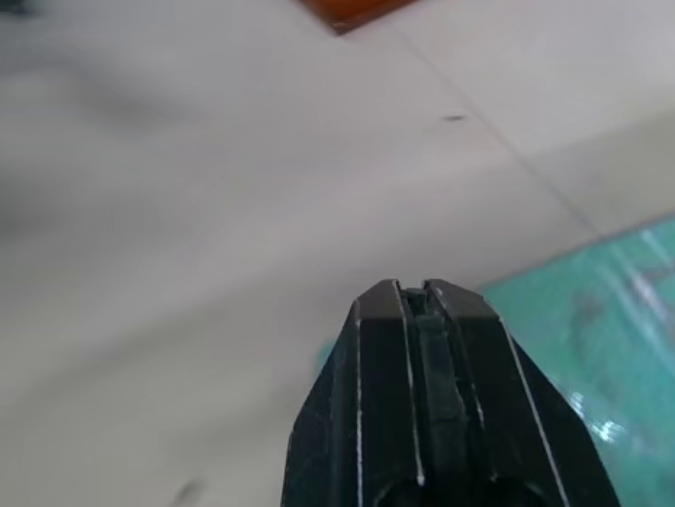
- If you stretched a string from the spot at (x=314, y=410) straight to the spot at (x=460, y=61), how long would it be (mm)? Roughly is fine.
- Straight line: 285 millimeters.
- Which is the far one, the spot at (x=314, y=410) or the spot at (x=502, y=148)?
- Looks like the spot at (x=502, y=148).
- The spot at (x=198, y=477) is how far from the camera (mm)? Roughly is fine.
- 188 millimeters, roughly.
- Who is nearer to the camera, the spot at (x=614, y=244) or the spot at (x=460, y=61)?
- Closer: the spot at (x=614, y=244)
